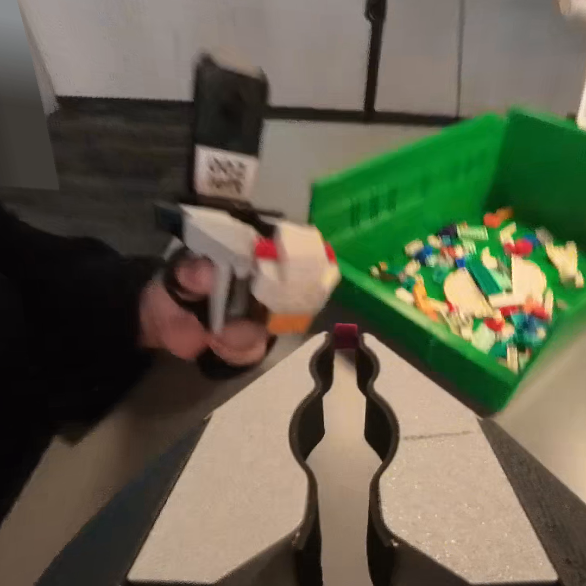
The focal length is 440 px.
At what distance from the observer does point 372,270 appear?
429mm

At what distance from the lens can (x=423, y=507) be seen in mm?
67

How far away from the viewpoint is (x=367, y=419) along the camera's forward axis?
10.3 cm

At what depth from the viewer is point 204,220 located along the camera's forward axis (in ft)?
0.726

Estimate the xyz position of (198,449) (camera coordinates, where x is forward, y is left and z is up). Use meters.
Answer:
(0.087, 0.019, -0.032)

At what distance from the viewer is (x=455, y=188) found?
47.1 centimetres

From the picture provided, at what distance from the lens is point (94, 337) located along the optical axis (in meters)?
0.333

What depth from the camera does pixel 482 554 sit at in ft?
0.190

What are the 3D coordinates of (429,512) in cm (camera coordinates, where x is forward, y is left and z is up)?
(6.6, -2.3, -3.7)

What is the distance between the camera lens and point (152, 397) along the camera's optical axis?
12.91 inches

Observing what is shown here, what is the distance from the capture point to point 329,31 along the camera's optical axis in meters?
2.699

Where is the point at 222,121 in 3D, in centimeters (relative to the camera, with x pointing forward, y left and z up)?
(30.5, 4.0, 10.0)
